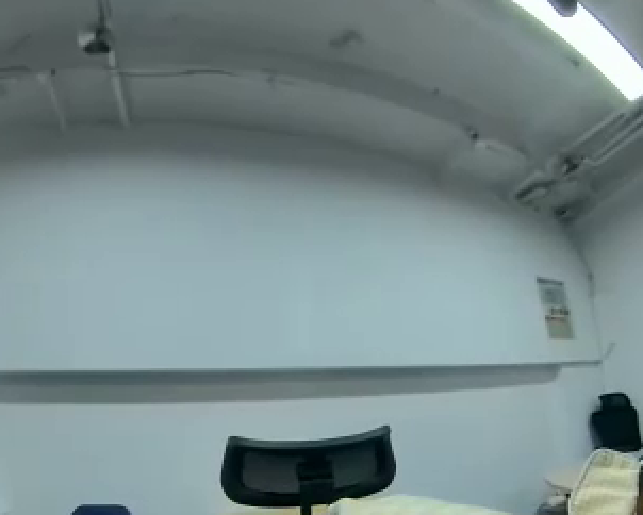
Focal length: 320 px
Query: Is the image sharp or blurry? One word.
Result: Blurry
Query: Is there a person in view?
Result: No, nobody is visible.
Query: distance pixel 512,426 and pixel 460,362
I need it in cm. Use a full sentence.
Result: A straight line from pixel 512,426 to pixel 460,362 would be 72 cm long.
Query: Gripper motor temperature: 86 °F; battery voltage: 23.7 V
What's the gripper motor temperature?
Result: 86 °F
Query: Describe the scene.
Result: A plain, pale wall fills most of the view, with pipes and a bright light up at the ceiling. The top of a black mesh-backed chair shows at the bottom, near some cream-coloured material. A small poster hangs on the wall to the right, above another dark seat back or similar object.
